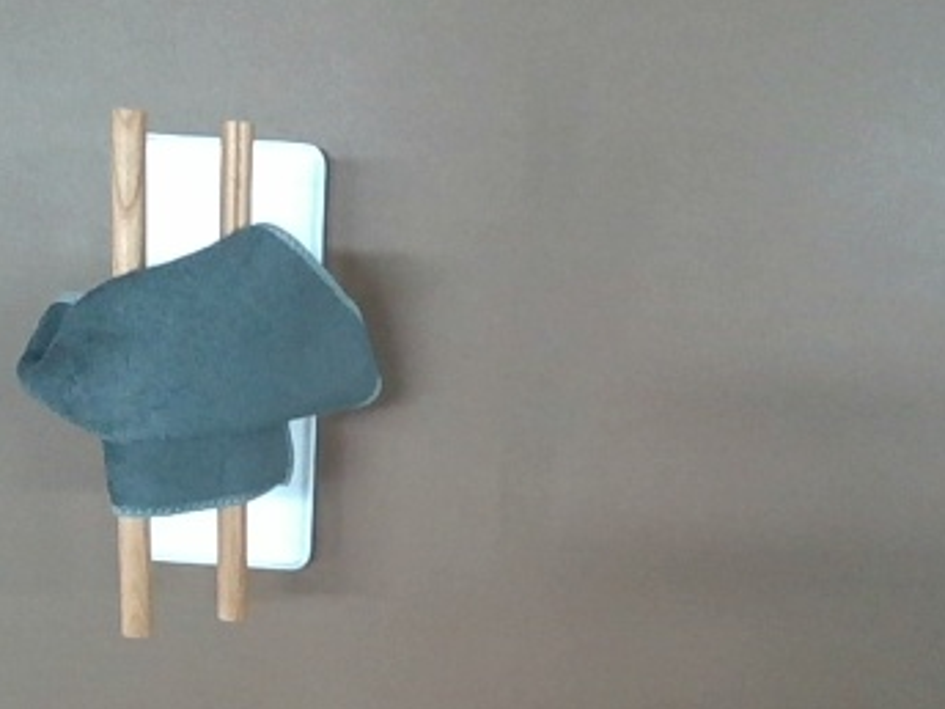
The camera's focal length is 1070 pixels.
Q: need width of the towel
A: approximately 13.7 cm
